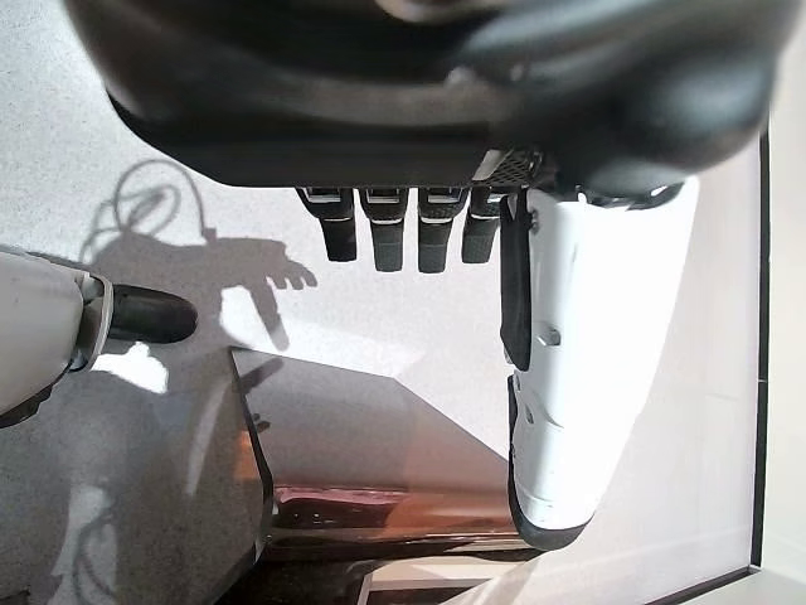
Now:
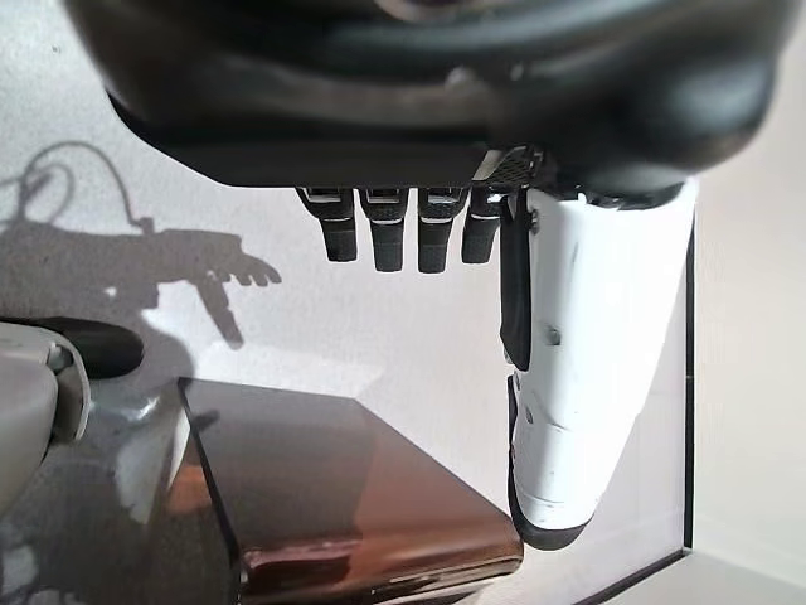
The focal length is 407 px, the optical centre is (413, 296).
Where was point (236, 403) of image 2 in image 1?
[280, 371]
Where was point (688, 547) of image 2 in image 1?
[755, 565]
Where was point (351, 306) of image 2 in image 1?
[394, 287]
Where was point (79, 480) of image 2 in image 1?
[138, 436]
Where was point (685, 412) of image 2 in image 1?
[755, 420]
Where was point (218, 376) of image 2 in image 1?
[265, 347]
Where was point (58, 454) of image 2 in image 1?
[119, 410]
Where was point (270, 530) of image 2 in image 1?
[302, 473]
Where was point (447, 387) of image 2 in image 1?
[490, 374]
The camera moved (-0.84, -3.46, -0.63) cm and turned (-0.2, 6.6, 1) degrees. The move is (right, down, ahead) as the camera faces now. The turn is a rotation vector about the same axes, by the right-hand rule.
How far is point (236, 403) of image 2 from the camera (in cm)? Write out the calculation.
Same point in image 1: (280, 371)
Lens distortion: small
With the camera's turn undone = (280, 371) rotated by (0.2, -6.6, -1) degrees = (227, 376)
Parallax in y = 376 - 403 = -27 px
Pixels from centre = 376 - 296 = 80 px
Depth = (focal length * move down - pixels from centre * move ahead) / parallax = (407 * (-3.46) - 80 * (-0.63)) / (-27) = (-1408.22 - (-50.4)) / (-27) = -1357.82 / (-27) = 50.3 cm
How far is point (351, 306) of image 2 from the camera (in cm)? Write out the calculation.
Same point in image 1: (394, 287)
Lens distortion: small
With the camera's turn undone = (394, 287) rotated by (0.2, -6.6, -1) degrees = (346, 286)
Parallax in y = 286 - 306 = -20 px
Pixels from centre = 286 - 296 = -10 px
Depth = (focal length * move down - pixels from centre * move ahead) / parallax = (407 * (-3.46) - (-10) * (-0.63)) / (-20) = (-1408.22 - 6.3) / (-20) = -1414.52 / (-20) = 70.7 cm
